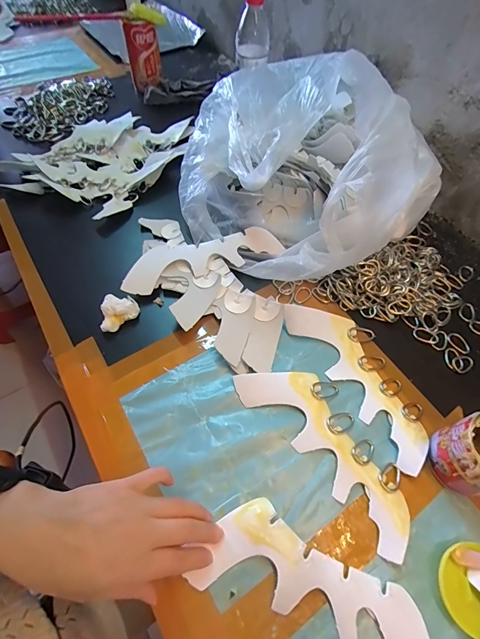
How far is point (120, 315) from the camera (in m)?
0.39
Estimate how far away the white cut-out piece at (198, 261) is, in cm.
44.5
